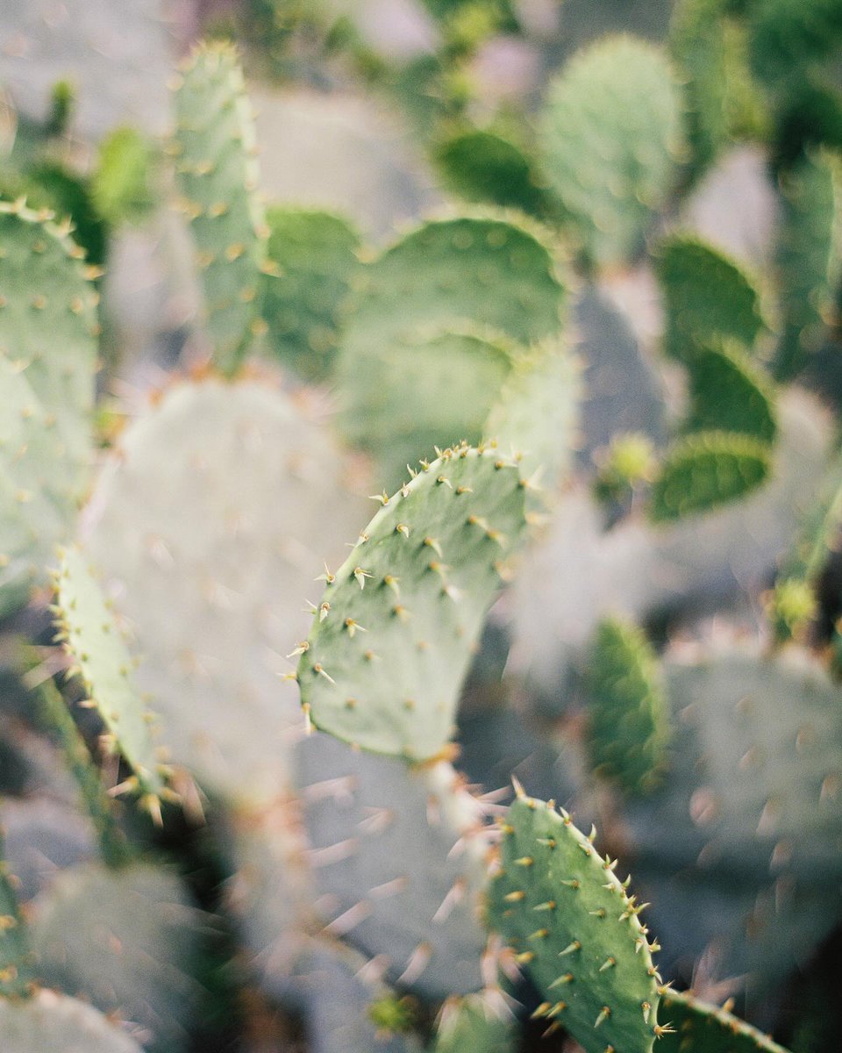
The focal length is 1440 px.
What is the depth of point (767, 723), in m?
0.75
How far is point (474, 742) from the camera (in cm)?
77.8
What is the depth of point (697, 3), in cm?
96.6
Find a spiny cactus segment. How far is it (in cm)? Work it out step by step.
Location: (222, 194)
Endpoints: (206, 46), (235, 368)
Span in pixels = √((235 - 206)² + (368 - 46)²) = 323 px
Real span ≈ 15.3 cm
Depth = focal length × real span / span in pixels = 1440 × 15.3 / 323 = 68.2 cm
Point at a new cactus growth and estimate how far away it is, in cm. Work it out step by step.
Location: (411, 605)
Endpoints: (348, 741), (489, 447)
Span in pixels = √((489 - 348)² + (741 - 447)²) = 326 px
Real span ≈ 13.4 cm
Depth = focal length × real span / span in pixels = 1440 × 13.4 / 326 = 59.2 cm
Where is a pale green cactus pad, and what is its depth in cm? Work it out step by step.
Location: (223, 565)
Endpoints: (223, 383), (223, 793)
Span in pixels = 793 - 383 = 410 px
Real span ≈ 21.1 cm
Depth = focal length × real span / span in pixels = 1440 × 21.1 / 410 = 74.1 cm
